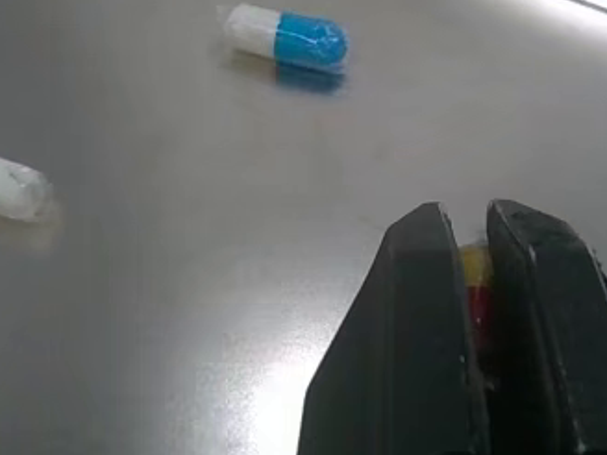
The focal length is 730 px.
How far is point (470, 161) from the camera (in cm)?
11.2
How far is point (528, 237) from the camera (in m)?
0.08
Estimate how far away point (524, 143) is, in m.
0.12
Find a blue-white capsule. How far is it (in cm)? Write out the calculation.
Position in the image: (308, 43)
Endpoints: (223, 26), (347, 49)
Size in the image = sqrt((347 - 223)^2 + (49 - 26)^2) = 126 px
Real size ≈ 2.0 cm
Depth = focal length * real size / size in the image = 730 * 2.0 / 126 = 11.6 cm
